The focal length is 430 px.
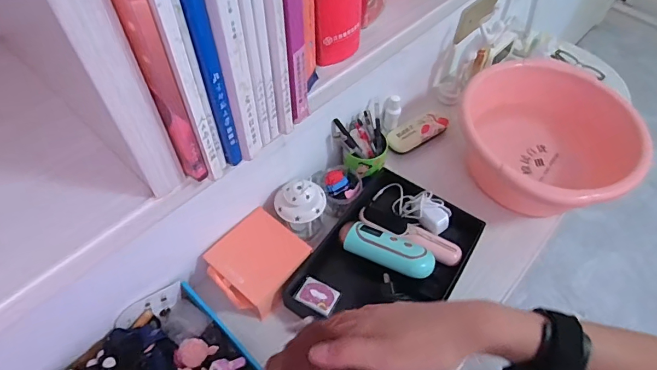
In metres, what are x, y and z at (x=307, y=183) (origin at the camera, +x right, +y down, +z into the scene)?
(-0.035, -0.003, 0.712)

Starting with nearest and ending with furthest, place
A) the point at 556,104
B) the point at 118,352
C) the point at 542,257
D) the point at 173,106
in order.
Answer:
the point at 173,106 → the point at 118,352 → the point at 556,104 → the point at 542,257

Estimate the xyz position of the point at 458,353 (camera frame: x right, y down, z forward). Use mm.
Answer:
(93, 120, 304)

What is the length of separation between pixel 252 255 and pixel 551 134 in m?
0.635

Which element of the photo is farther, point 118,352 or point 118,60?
point 118,352

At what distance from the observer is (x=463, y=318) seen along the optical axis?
32.0 cm

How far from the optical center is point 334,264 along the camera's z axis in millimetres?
730

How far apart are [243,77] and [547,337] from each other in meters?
0.273

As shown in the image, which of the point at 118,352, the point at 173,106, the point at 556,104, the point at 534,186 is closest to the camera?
the point at 173,106

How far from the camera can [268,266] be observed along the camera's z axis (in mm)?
722

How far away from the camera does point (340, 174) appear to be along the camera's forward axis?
2.600 ft

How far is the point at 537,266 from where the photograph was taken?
4.932ft

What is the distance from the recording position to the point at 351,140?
0.784 metres

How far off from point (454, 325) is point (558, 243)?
1425 mm

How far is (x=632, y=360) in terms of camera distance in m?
0.310

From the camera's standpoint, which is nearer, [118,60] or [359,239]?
[118,60]

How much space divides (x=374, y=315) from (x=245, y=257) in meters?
0.401

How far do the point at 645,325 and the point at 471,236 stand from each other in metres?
1.133

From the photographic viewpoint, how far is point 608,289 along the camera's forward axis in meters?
1.459

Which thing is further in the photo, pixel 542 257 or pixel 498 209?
pixel 542 257

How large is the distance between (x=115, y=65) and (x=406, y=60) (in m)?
0.740

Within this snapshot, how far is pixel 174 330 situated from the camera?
671 millimetres

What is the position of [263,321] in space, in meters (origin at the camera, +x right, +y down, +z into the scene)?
(-0.101, 0.215, 0.689)
